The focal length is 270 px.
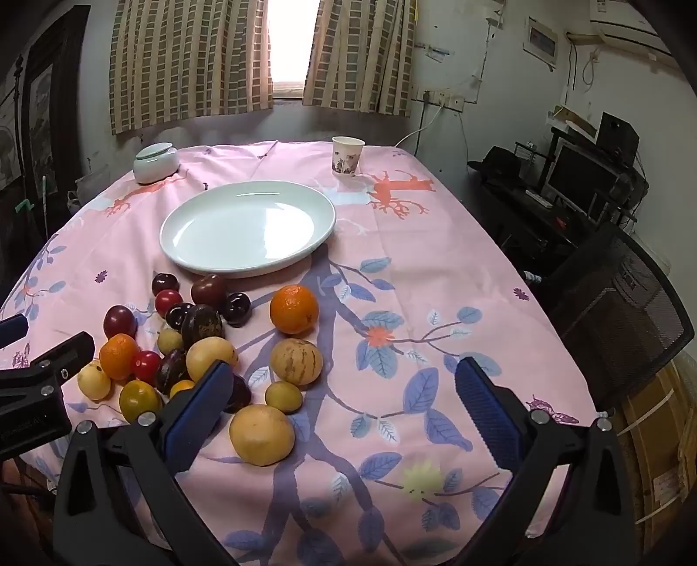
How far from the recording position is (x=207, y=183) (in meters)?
0.495

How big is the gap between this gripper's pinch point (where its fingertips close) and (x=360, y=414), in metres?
0.091

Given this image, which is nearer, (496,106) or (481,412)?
(481,412)

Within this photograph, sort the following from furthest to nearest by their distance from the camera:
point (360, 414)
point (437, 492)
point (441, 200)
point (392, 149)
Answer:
1. point (392, 149)
2. point (441, 200)
3. point (360, 414)
4. point (437, 492)

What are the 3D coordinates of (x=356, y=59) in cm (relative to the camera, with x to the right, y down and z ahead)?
(4.7, -89.8, 78.9)

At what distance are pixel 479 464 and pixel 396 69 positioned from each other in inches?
49.31

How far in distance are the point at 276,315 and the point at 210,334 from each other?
0.205 feet

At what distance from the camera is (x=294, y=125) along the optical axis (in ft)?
3.591

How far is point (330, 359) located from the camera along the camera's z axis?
232mm

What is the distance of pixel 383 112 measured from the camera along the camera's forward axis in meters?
0.971

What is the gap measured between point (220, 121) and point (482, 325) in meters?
1.363

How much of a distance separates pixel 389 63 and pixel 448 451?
1.226m

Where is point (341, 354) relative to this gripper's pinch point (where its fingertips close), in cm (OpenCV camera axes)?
(-0.4, 2.6, 10.7)

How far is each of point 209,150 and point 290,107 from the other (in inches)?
22.13

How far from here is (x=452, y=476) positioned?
0.476ft

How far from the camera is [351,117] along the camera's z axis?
1.088 m

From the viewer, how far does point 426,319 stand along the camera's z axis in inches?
10.61

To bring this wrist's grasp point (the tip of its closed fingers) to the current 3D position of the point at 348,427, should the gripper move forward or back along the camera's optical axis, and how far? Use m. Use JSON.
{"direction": "forward", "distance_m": 0.054}

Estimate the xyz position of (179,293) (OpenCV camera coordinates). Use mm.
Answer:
(-192, 10, 269)

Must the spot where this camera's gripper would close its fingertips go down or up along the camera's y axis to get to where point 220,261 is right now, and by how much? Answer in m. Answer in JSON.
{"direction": "up", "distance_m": 0.065}

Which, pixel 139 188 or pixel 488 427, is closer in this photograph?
pixel 488 427

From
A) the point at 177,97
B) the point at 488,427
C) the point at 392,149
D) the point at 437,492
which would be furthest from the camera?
the point at 177,97

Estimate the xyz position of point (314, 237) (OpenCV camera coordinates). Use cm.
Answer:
(-4.1, -6.4, 35.5)

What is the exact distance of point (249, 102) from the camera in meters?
0.914

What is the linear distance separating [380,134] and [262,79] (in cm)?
62.8

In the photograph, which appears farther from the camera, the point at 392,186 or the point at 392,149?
the point at 392,149

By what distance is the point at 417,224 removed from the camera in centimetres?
41.1
